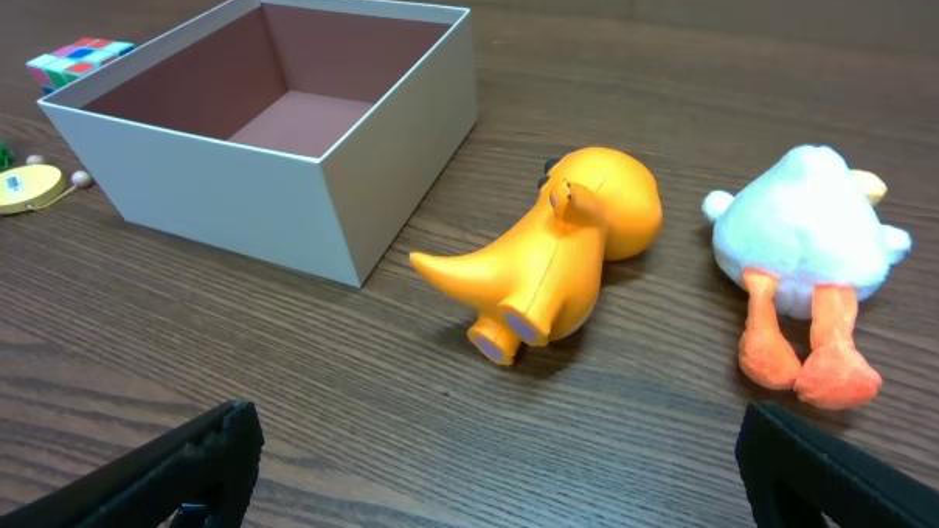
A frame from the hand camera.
What's the approach-axis offset to the matt white cardboard container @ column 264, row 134 from the fingertips?
34.3cm more.

Along the approach direction, how far is the orange dinosaur toy @ column 525, row 280 past the fingertips?
Approx. 13.1cm.

For the matt white cardboard container, what's the left/right correction for the gripper?
Roughly 19.1cm left for the matt white cardboard container.

How far forward is the white plush duck, measured from the fingertips along where the gripper points?
The white plush duck: 14.6cm.

For the next grasp on the orange dinosaur toy @ column 525, row 280, shift left or shift right?
It's right for the orange dinosaur toy @ column 525, row 280.

Compared with the jaws, is the white plush duck on the left or the right?
Right for the white plush duck.

